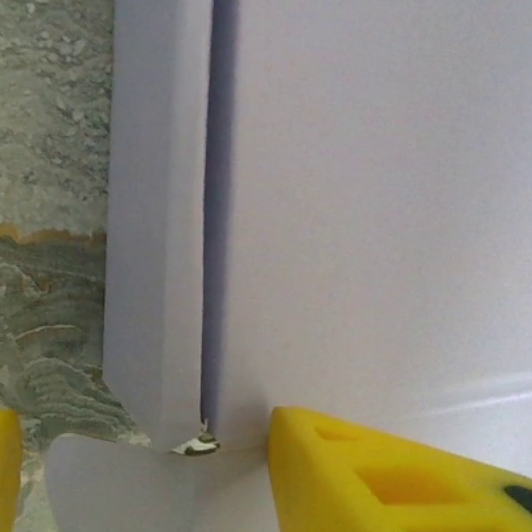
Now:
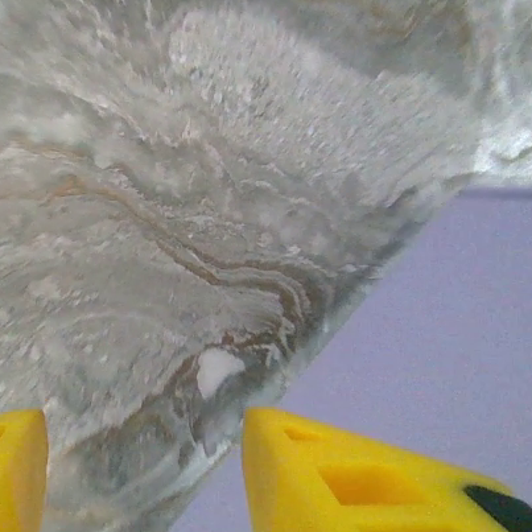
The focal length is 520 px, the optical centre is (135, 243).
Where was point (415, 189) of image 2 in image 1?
out of view
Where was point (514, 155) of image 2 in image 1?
out of view
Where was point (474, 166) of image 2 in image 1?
out of view
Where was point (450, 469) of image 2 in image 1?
on the gripper
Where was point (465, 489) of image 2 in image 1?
on the gripper
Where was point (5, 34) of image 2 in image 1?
out of view
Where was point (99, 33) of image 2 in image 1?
out of view
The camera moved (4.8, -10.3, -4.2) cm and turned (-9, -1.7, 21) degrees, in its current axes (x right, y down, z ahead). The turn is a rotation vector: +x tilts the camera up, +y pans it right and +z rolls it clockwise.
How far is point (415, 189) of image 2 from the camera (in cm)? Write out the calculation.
Match in image 1: out of view, so can't triangulate
Depth: about 23.9 cm
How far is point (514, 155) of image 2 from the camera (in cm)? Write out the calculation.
Match in image 1: out of view, so can't triangulate
Depth: about 27.0 cm
